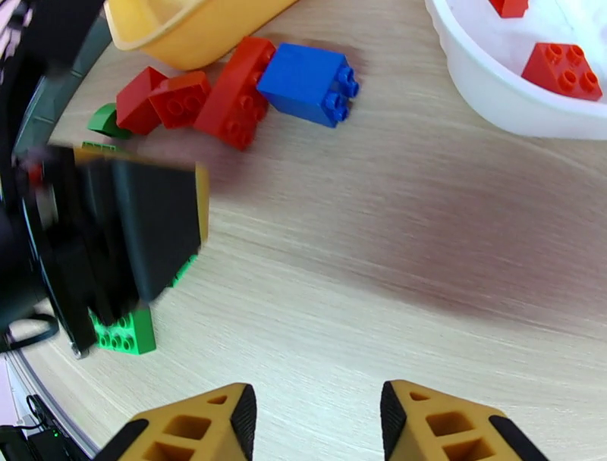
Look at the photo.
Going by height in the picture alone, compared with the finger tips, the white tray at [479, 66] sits higher.
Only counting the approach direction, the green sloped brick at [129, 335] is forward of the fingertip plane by 7.8 centimetres.
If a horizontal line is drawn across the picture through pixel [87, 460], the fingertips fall above it.
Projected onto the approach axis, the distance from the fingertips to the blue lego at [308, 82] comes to 10.4 centimetres.
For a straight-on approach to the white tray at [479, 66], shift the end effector 5.8 centimetres right and 9.9 centimetres up.
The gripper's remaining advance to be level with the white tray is 5.2 centimetres.
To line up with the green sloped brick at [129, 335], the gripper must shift left.
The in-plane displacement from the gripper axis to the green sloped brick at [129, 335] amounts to 13.1 centimetres left and 6.1 centimetres down.
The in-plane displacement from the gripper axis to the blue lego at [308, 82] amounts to 0.5 centimetres left and 8.7 centimetres up.
